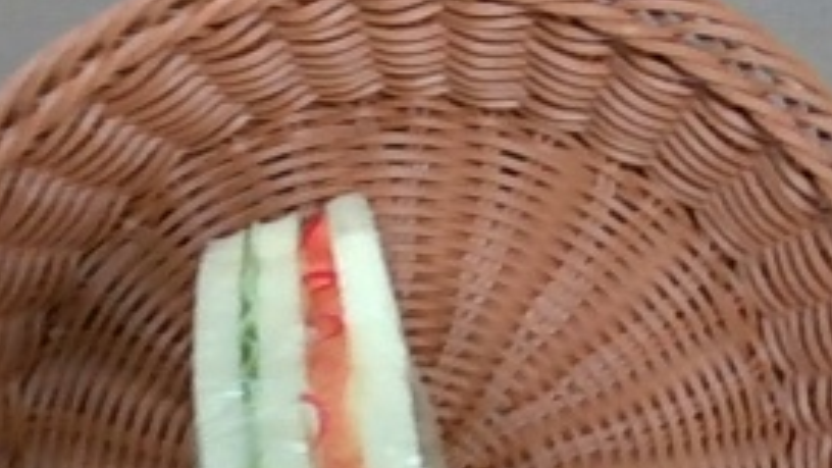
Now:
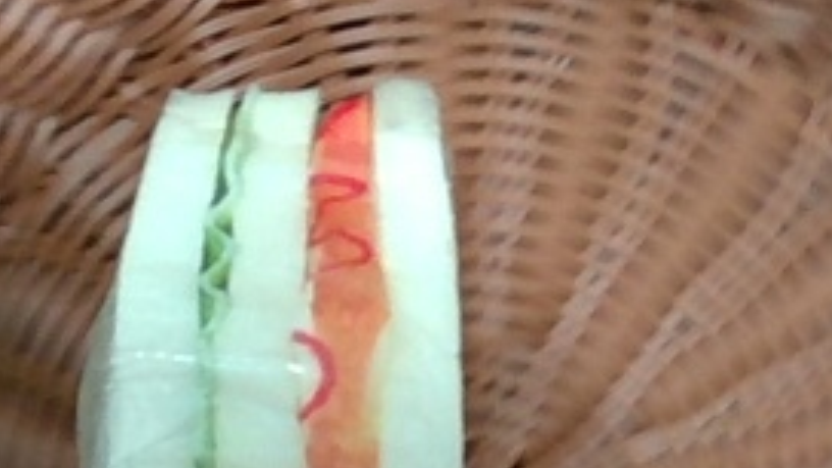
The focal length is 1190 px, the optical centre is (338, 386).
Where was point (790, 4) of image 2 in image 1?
[566, 110]
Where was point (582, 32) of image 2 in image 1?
[431, 141]
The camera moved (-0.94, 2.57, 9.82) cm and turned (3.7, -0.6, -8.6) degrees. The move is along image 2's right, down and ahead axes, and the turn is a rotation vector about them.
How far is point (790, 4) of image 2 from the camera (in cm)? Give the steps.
Same point in image 1: (566, 110)
Lens distortion: small
With the camera's turn undone = (566, 110) rotated by (-3.7, 0.6, 8.6) degrees = (609, 227)
Parallax in y = 227 - 4 = 223 px
Pixels from centre = 227 - 386 = -159 px
Depth = (focal length * move down - pixels from centre * move ahead) / parallax = (1190 * 2.57 - (-159) * 9.82) / 223 = (3058.3 - (-1561.38)) / 223 = 4619.68 / 223 = 20.7 cm
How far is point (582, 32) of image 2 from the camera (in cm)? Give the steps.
Same point in image 1: (431, 141)
Lens distortion: small
With the camera's turn undone = (431, 141) rotated by (-3.7, 0.6, 8.6) degrees = (472, 237)
Parallax in y = 237 - 32 = 205 px
Pixels from centre = 237 - 386 = -149 px
Depth = (focal length * move down - pixels from centre * move ahead) / parallax = (1190 * 2.57 - (-149) * 9.82) / 205 = (3058.3 - (-1463.18)) / 205 = 4521.48 / 205 = 22.1 cm
